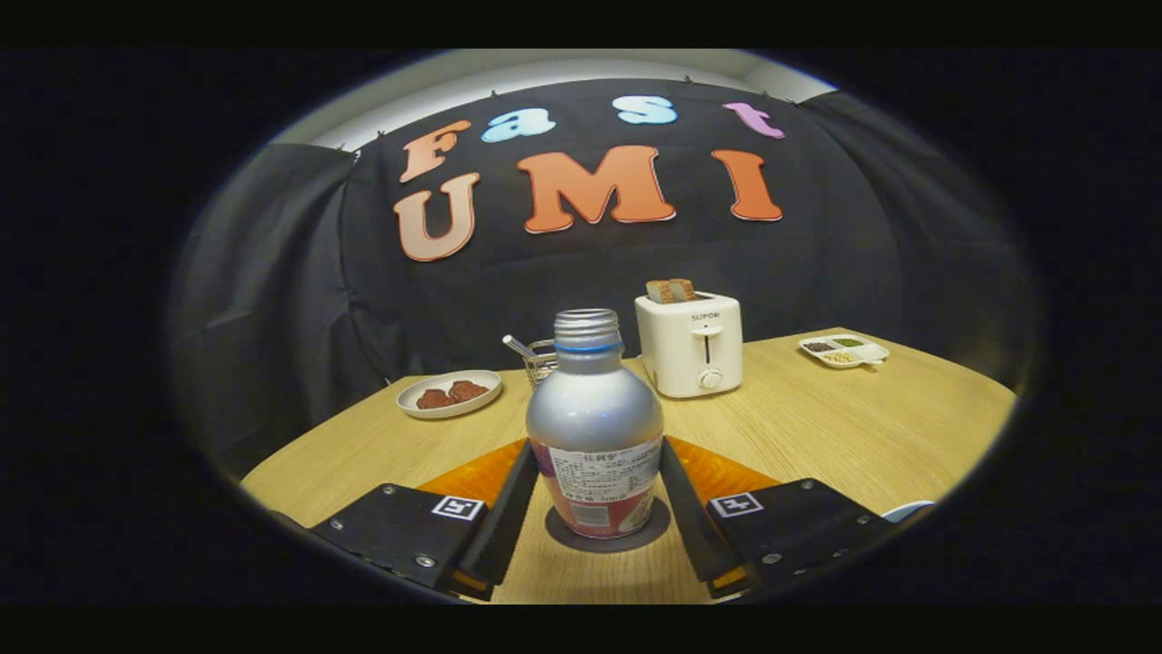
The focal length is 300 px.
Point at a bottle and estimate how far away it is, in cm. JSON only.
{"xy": [595, 407], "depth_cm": 11.1}
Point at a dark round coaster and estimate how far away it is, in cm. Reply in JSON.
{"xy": [643, 537], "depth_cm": 14.9}
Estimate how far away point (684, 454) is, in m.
0.117
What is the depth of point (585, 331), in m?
0.114
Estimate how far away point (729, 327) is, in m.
0.335
